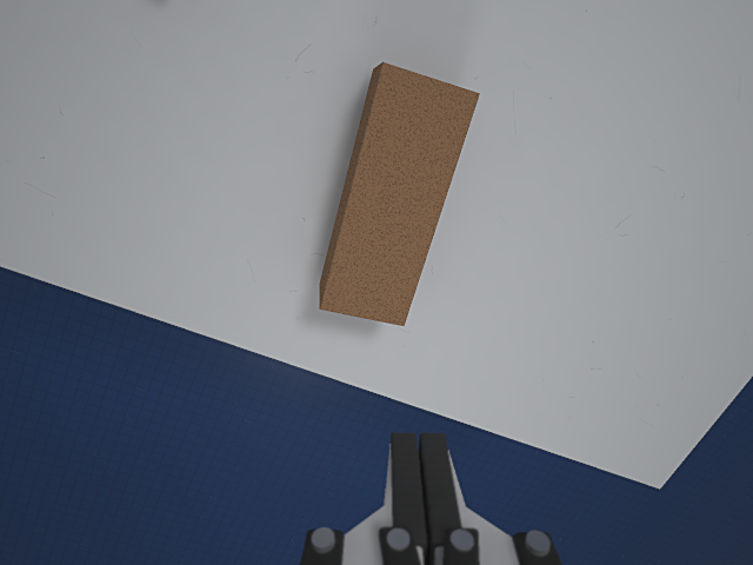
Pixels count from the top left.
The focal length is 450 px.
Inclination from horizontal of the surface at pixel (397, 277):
0 deg
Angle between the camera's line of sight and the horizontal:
68 deg
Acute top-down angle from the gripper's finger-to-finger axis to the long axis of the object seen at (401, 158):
75 deg
